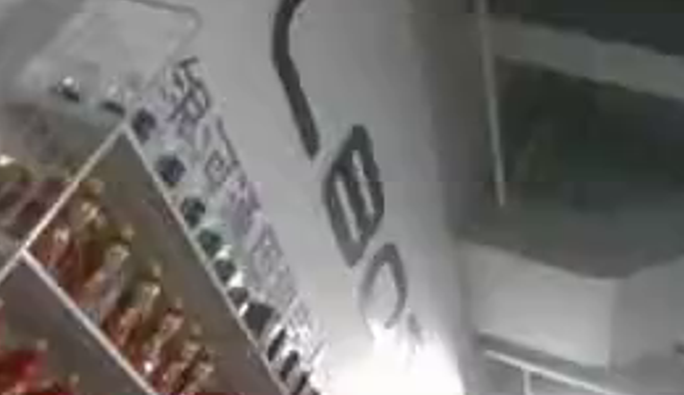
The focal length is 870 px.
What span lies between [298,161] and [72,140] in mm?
1490

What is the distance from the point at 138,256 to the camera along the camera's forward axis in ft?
6.91

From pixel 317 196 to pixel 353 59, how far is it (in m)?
0.54

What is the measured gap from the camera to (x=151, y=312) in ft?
7.03

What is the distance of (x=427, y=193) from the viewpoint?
456.5 cm

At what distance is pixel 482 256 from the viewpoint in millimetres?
5112

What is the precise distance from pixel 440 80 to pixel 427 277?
1203 mm

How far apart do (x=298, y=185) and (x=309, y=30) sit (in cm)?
57.6

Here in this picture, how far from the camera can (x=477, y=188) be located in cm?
528.6

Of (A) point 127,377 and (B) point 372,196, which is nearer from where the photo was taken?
(A) point 127,377

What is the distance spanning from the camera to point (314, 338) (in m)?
3.90

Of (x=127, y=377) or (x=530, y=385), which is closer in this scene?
(x=127, y=377)

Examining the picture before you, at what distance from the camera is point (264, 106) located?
3.02 m

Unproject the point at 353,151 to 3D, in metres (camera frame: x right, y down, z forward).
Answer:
(0.061, -0.182, 3.686)

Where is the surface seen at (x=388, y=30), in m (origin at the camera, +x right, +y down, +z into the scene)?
(0.199, -0.663, 3.630)

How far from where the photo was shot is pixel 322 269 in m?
3.75

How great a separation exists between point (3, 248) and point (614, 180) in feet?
13.45

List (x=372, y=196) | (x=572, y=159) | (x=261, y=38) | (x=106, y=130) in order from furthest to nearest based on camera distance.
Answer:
(x=572, y=159), (x=372, y=196), (x=261, y=38), (x=106, y=130)

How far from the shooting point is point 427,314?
5127mm

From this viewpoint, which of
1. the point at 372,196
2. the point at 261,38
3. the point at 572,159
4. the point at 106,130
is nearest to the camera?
the point at 106,130

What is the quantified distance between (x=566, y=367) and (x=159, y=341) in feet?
14.73

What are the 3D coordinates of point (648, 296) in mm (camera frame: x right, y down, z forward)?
(1776, 562, 4842)

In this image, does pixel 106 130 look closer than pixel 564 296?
Yes
